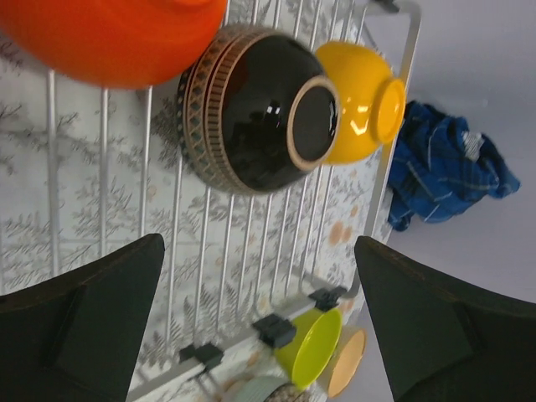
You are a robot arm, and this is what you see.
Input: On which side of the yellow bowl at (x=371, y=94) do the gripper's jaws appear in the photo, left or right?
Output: left
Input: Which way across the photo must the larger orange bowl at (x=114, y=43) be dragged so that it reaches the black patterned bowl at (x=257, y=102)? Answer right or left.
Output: right
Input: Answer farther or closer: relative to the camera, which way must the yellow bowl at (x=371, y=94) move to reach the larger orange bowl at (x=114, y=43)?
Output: closer
